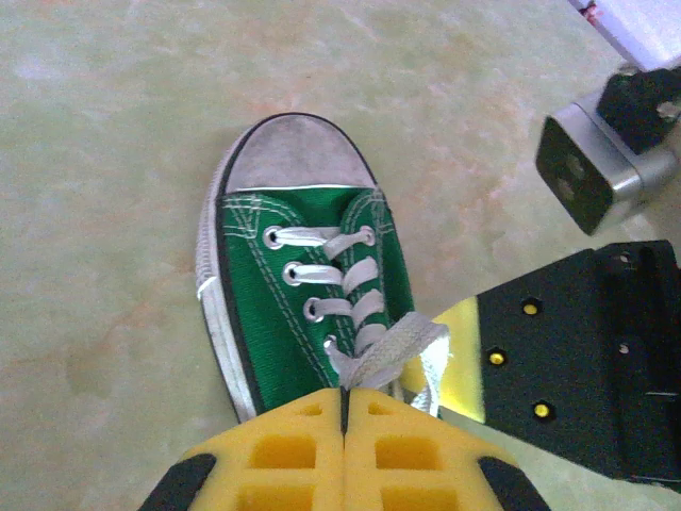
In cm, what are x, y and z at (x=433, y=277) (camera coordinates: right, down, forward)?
(5.2, 1.2, 23.5)

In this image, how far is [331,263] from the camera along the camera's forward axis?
168 mm

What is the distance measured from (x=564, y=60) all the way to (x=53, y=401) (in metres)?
0.54

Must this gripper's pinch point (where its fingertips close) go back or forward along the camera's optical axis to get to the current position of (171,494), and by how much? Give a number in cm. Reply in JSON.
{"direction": "back", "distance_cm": 4.0}

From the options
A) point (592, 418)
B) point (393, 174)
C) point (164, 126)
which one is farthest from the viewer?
point (393, 174)

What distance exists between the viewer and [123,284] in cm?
17.2

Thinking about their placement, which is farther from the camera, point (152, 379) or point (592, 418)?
point (152, 379)

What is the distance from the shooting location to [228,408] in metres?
0.16

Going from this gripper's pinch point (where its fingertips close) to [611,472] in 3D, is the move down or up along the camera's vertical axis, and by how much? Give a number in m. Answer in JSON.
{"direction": "down", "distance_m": 0.023}

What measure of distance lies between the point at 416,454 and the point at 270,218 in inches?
4.72

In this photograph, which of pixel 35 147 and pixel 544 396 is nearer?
pixel 544 396

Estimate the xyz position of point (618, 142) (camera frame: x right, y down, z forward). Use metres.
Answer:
(0.088, -0.036, 0.130)

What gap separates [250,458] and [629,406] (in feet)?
0.32

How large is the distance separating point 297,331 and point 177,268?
6.5 centimetres

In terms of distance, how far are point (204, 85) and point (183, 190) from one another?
3.02 inches

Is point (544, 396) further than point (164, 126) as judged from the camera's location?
No

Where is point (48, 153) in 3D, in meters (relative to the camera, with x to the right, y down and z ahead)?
(-0.132, -0.046, 0.187)

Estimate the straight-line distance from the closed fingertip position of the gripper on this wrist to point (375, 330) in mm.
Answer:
55

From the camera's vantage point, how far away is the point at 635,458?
0.10 meters

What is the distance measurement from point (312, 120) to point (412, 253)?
9.2cm

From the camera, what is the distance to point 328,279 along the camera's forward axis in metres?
0.16

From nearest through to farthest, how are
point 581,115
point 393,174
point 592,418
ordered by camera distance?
point 592,418 < point 581,115 < point 393,174

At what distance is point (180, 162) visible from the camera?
0.21m

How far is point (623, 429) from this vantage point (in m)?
0.11

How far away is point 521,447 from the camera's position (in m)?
0.20

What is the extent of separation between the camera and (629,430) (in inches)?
4.17

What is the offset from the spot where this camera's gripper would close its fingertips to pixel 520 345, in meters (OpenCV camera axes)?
(0.050, -0.004, 0.022)
